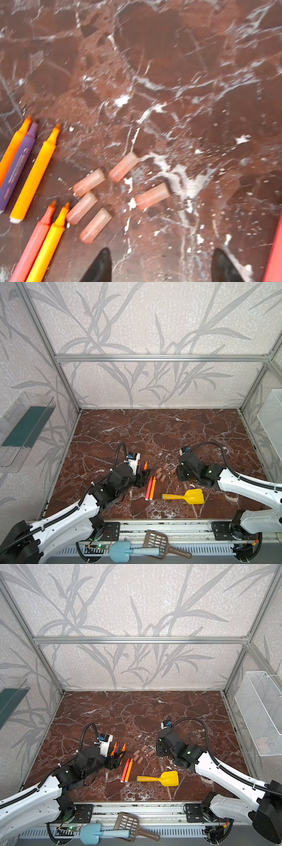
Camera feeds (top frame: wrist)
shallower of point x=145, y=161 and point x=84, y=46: Point x=145, y=161.
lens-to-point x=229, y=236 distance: 225 mm.
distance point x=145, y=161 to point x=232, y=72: 148 mm.
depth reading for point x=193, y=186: 246 mm.
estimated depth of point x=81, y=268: 263 mm.
